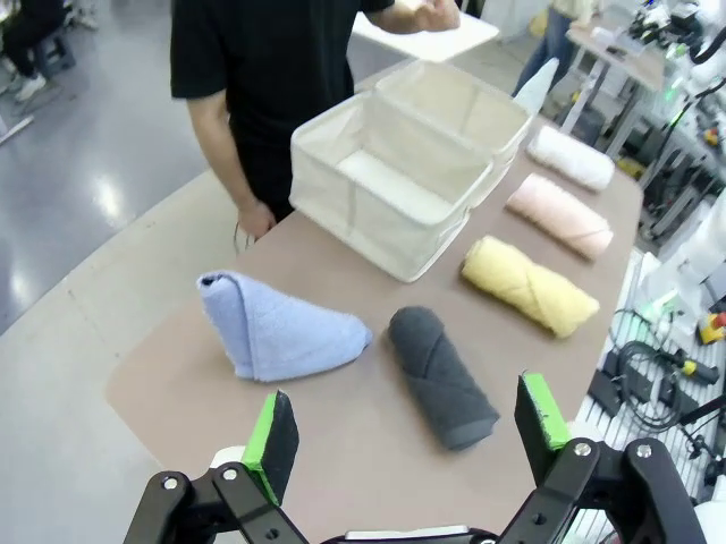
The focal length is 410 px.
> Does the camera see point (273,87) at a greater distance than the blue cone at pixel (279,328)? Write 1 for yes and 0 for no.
1
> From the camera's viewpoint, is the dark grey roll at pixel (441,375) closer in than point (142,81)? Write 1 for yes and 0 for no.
1
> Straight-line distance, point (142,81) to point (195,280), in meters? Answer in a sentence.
Point (142,81) and point (195,280) are 1.828 meters apart.
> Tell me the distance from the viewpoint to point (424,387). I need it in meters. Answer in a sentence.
The camera is separated from point (424,387) by 0.518 meters.
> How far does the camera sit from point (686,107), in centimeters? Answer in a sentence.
In camera coordinates, point (686,107) has a depth of 158.9 centimeters.
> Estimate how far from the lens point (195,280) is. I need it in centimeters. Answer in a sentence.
Looking through the camera, point (195,280) is about 161.8 centimeters away.
